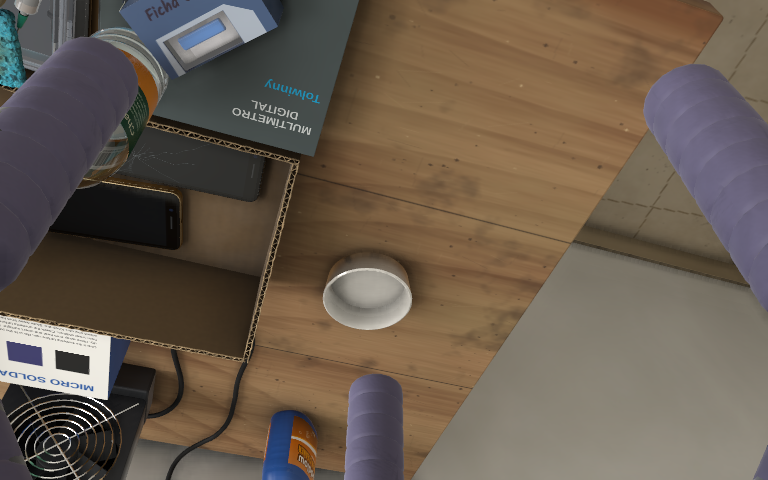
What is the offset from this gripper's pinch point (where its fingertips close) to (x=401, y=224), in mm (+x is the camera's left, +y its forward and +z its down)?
(-16, 459, -9)

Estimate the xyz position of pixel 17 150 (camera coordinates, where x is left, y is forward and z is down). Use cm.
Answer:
(4.6, 8.0, -1.1)

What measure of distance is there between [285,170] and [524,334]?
2.627ft

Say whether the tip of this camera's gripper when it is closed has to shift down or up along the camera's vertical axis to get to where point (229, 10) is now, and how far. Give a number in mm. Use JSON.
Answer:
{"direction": "up", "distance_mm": 132}

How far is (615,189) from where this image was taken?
1490 millimetres

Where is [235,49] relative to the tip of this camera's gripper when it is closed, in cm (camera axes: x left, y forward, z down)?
(10.1, 30.1, -12.3)

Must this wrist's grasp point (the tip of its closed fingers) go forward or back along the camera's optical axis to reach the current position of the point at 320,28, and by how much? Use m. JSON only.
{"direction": "forward", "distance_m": 0.291}

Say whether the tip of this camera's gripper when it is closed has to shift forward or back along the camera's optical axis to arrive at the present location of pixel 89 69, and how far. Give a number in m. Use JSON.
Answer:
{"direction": "back", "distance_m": 0.033}

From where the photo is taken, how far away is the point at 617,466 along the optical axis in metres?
1.058

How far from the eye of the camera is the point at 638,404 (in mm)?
1180

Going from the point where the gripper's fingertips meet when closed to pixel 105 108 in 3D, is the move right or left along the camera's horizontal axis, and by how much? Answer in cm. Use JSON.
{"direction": "left", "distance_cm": 4.3}

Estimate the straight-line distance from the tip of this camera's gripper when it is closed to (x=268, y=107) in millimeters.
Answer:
352

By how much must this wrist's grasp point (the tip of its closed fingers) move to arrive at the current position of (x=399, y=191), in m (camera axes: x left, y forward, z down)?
(-0.013, 0.434, -0.037)

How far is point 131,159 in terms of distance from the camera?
0.530m

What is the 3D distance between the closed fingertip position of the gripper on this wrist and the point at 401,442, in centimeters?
5.9

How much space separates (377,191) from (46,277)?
0.973 ft

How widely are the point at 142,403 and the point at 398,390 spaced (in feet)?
2.058

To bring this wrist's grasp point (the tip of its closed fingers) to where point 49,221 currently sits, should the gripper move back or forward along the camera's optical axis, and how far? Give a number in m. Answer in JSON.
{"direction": "back", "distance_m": 0.048}

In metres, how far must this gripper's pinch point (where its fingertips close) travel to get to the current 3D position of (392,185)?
0.432

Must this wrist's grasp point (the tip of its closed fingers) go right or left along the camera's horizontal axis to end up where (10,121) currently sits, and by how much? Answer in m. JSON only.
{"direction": "left", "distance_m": 0.049}
